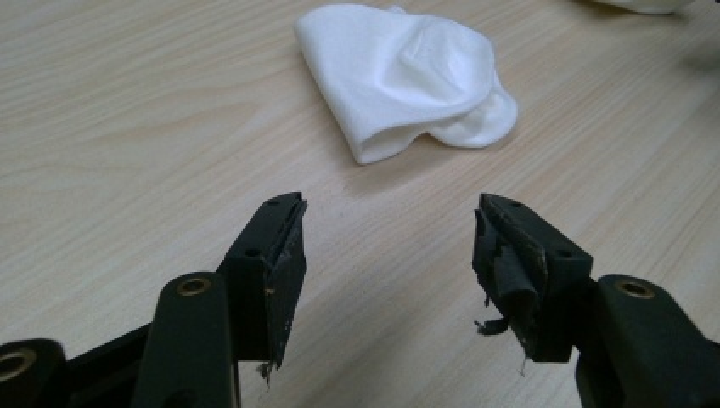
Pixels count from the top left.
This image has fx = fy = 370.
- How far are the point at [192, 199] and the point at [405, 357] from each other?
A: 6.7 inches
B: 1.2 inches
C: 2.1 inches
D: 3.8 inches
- D
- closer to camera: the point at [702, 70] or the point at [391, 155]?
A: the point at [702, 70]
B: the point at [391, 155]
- B
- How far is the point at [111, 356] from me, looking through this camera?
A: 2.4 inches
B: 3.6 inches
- A
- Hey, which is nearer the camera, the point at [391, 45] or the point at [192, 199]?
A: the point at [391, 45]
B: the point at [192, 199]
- B
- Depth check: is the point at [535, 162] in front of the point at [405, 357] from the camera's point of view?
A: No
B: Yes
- A
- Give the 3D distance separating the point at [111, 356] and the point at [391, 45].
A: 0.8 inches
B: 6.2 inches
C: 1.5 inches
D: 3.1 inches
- B
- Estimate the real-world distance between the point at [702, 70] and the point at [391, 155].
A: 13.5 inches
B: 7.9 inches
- B
